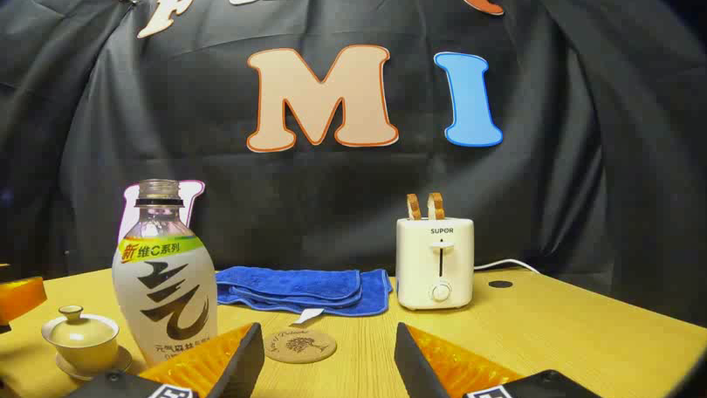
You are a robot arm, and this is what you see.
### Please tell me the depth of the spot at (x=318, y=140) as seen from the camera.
Approx. 64.2 cm.

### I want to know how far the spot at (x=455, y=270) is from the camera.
Approx. 39.4 cm.

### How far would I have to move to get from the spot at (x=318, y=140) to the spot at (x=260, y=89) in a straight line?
Approx. 23.0 cm.

